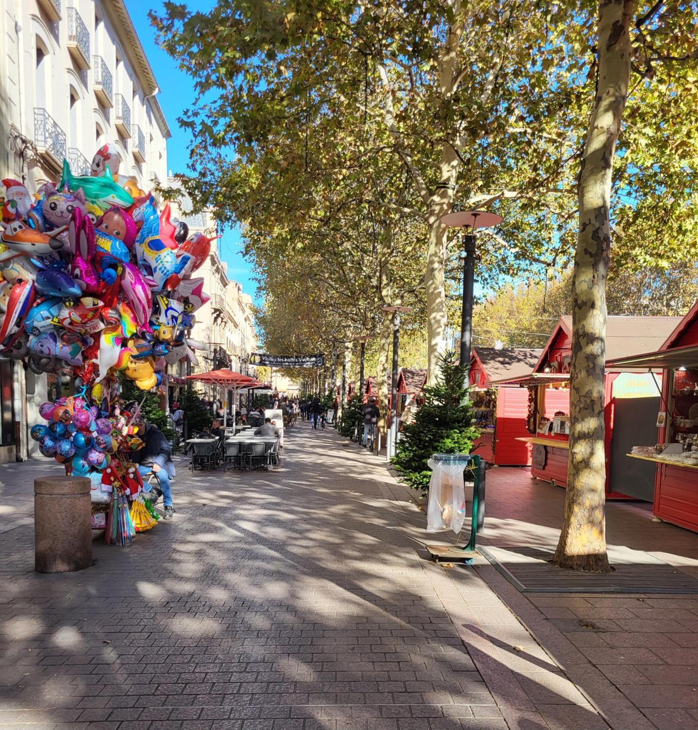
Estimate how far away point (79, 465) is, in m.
7.635
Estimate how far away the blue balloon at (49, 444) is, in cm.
746.1
